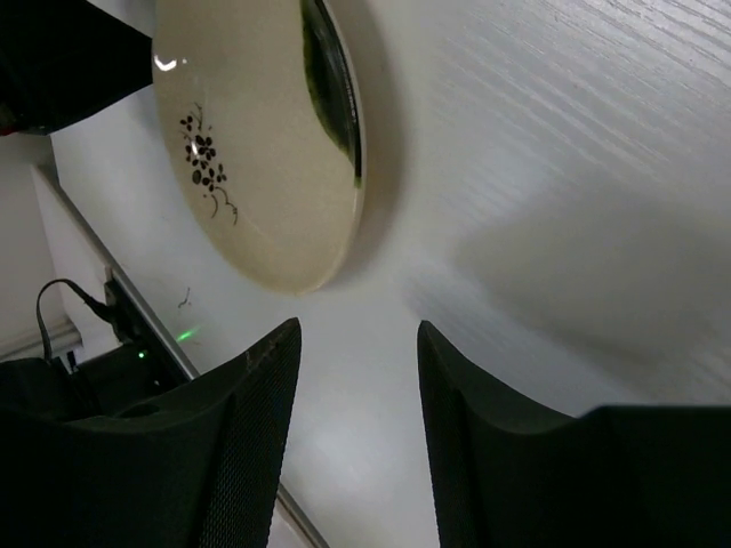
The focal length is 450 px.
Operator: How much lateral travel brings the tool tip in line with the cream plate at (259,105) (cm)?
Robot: 4.6 centimeters to the left.
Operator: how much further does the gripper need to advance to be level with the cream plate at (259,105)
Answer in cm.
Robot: Around 10.1 centimeters.
